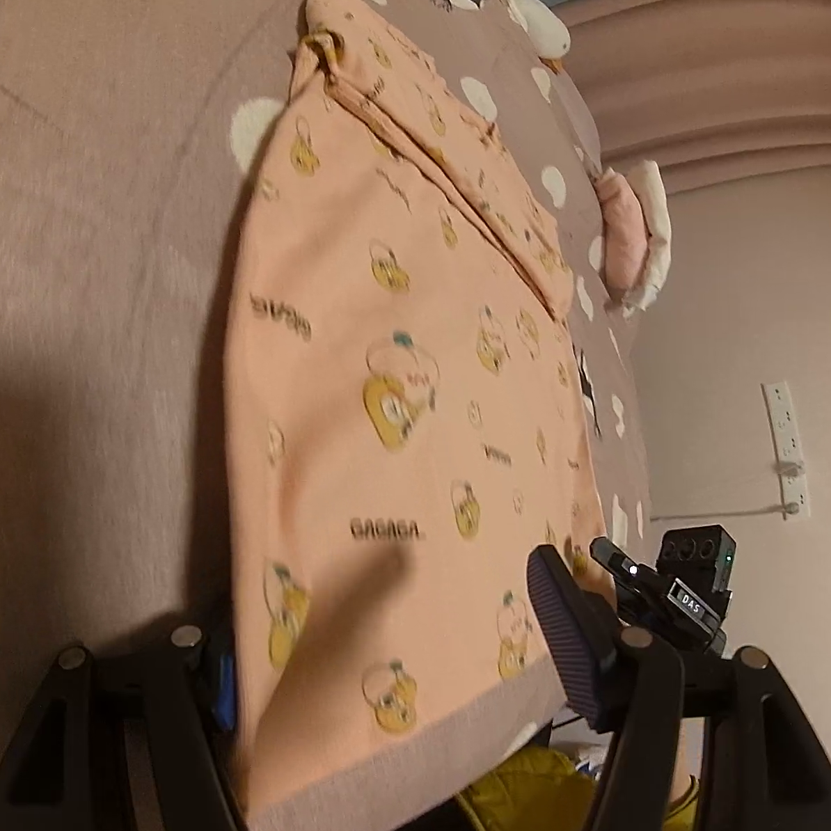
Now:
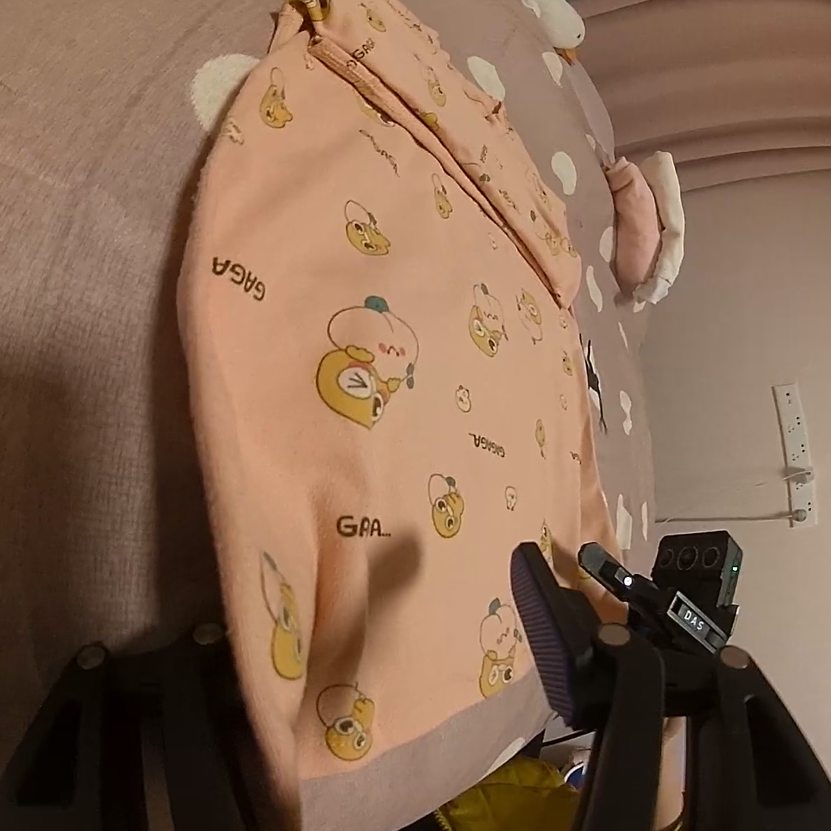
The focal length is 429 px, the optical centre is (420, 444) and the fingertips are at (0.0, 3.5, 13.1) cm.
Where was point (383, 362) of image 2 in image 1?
[411, 391]
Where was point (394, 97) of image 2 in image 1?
[403, 133]
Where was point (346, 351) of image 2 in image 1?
[384, 384]
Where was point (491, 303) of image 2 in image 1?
[494, 324]
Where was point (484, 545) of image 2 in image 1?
[498, 544]
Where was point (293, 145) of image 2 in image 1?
[322, 191]
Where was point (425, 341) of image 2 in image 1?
[443, 367]
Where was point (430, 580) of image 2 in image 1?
[453, 575]
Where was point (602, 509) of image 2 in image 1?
[597, 509]
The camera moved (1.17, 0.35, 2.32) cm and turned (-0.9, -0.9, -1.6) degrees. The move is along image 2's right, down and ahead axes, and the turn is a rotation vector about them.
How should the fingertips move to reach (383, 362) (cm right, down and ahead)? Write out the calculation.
Same point in image 1: (411, 391)
Lens distortion: small
Corrected for the turn = (411, 391) rotated by (0.9, 0.9, 1.6) degrees = (419, 384)
Shift in x = 419 - 383 = 36 px
Pixels from centre = 419 - 420 = -1 px
Depth = (focal length · move right - pixels from centre · move ahead) / shift = (429 · 1.17 - (-1) · 2.32) / 36 = (501.93 - (-2.32)) / 36 = 504.25 / 36 = 14.0 cm
Right of the camera = (x - centre x) · depth / focal length = (383 - 420) · 14.0 / 429 = -1.2 cm
Down from the camera = (y - centre y) · depth / focal length = (362 - 444) · 14.0 / 429 = -2.7 cm
From the fingertips = (right, down, depth) - fingertips = (-1.2, -2.7, 14.0) - (0.0, 3.5, 13.1) = (-1.2, -6.2, 0.9) cm
Between the fingers? no
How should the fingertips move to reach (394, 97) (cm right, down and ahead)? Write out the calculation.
Same point in image 1: (403, 133)
Lens distortion: too large to triangulate
Depth by eye ≈ 17.1 cm
Right of the camera ≈ -1.3 cm
Down from the camera ≈ -18.4 cm
From the fingertips = (right, down, depth) - fingertips = (-1.3, -18.4, 17.1) - (0.0, 3.5, 13.1) = (-1.3, -21.9, 4.0) cm
Between the fingers? no
